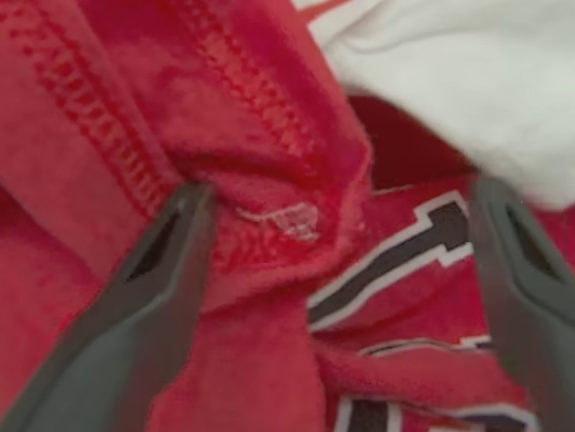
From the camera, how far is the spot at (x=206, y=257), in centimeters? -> ~10.2 cm
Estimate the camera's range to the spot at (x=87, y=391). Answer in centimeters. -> ~7.5 cm
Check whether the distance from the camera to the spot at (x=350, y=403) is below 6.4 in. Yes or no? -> yes
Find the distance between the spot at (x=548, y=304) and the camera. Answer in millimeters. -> ~81 mm
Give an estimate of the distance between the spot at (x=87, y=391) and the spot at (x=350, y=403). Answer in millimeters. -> ~61 mm
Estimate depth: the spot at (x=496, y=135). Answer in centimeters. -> ~10.5 cm
